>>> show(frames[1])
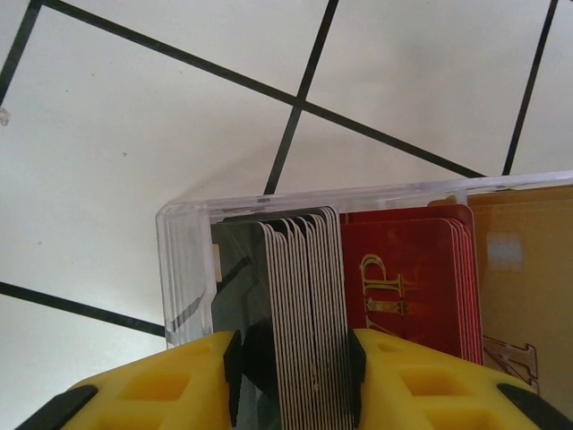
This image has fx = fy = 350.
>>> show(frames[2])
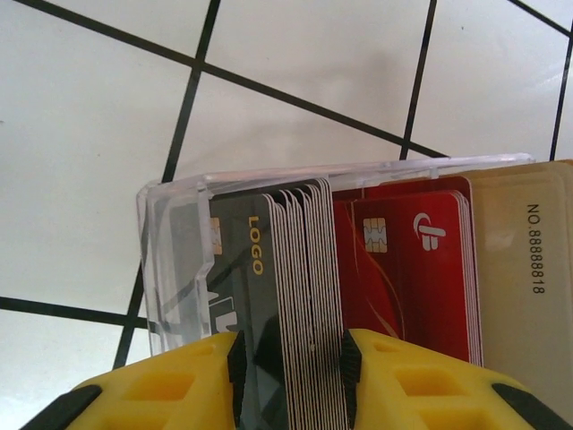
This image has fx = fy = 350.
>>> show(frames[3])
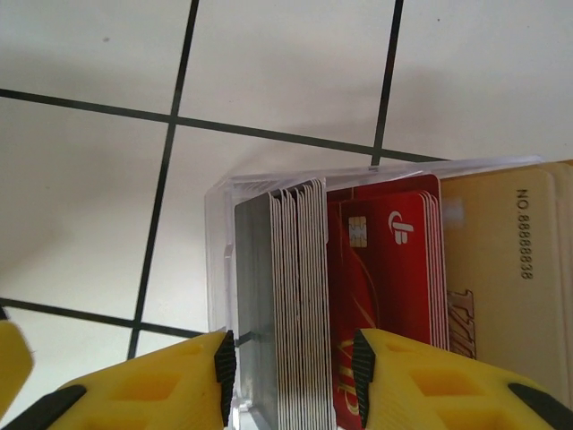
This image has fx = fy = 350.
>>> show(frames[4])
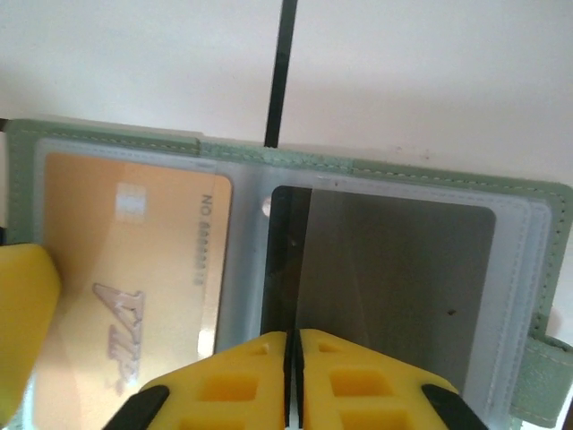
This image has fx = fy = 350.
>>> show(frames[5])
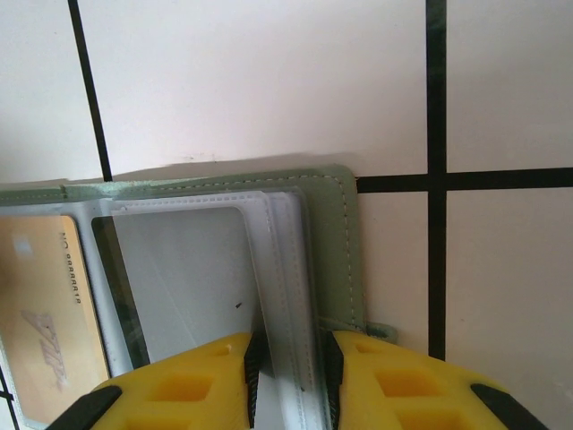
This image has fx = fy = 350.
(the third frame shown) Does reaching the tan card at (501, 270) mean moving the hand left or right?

right

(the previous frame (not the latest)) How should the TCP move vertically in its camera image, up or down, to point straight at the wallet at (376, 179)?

up

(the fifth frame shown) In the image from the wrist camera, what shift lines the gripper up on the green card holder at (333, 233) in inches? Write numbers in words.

zero inches to the right, one inch up

